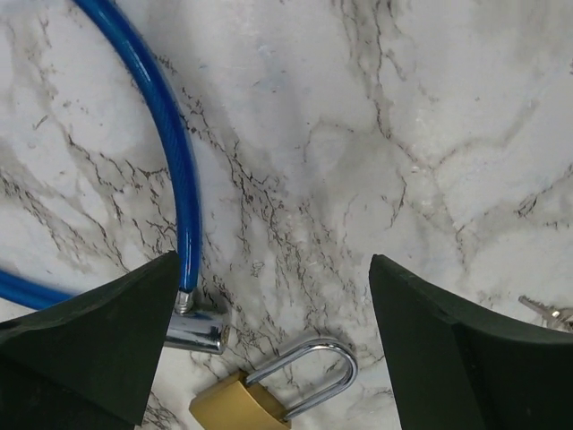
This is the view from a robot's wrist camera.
For alignment with the padlock, is a rightward move of the end effector required?

nope

